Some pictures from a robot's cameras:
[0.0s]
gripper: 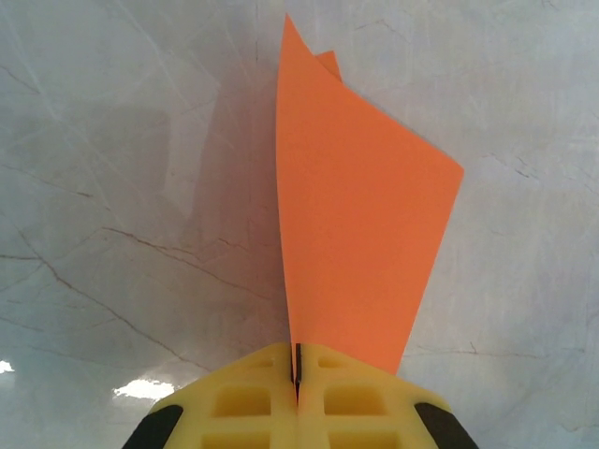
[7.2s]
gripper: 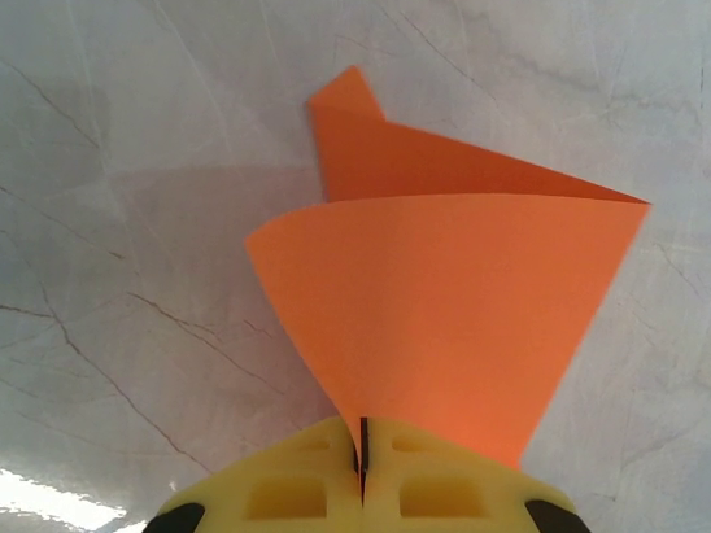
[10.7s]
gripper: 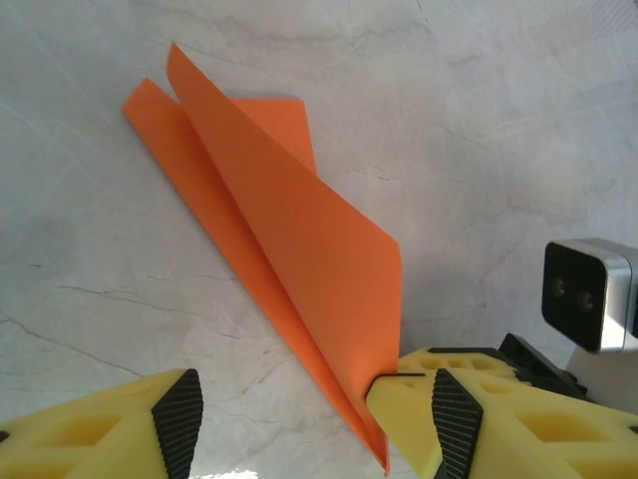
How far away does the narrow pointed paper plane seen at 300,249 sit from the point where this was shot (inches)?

6.0 inches, roughly.

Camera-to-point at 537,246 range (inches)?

The point at 537,246 sits about 12.7 inches away.

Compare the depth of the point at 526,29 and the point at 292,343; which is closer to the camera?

The point at 292,343 sits closer.

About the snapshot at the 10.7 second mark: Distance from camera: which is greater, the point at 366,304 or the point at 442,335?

The point at 442,335.

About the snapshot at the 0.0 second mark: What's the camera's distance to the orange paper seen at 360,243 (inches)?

4.7 inches or so.

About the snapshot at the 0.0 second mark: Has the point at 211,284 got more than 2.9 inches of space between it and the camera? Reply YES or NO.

YES.

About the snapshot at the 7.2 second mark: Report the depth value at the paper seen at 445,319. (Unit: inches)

It's 5.9 inches away.

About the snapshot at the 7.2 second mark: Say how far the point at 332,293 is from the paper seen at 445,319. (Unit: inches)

roughly 1.5 inches

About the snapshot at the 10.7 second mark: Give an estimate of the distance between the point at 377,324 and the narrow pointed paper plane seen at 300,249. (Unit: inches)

Approximately 1.8 inches.

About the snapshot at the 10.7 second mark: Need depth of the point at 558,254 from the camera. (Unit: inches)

It's 7.1 inches away.

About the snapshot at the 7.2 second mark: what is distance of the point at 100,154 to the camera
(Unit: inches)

4.1 inches, roughly.

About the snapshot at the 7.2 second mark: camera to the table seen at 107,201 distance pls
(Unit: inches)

Roughly 4.2 inches from the viewpoint.

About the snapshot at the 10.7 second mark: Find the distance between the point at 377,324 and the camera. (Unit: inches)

Maybe 6.4 inches.

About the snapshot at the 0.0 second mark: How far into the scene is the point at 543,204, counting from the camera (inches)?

Approximately 6.5 inches.

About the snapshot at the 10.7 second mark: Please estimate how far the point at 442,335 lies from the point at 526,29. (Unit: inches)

About 10.4 inches, straight-line.

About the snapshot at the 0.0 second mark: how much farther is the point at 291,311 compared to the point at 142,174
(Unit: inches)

That's about 0.9 inches.

